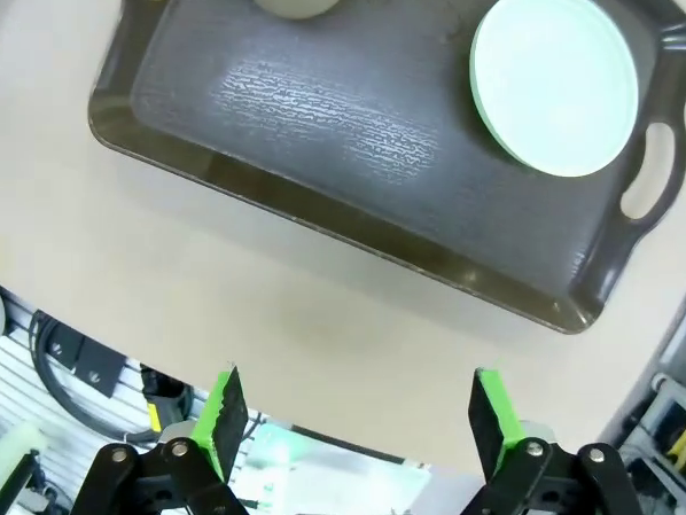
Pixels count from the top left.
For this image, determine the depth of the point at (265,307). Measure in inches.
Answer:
The point at (265,307) has a depth from the camera of 11.4 inches.
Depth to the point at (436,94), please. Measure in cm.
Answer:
The point at (436,94) sits 25.0 centimetres from the camera.
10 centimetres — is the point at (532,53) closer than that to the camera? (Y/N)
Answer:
N.
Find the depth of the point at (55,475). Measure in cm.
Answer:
Measured from the camera, the point at (55,475) is 52.2 centimetres away.
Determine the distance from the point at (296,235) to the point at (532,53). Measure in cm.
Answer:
The point at (296,235) and the point at (532,53) are 19.0 centimetres apart.
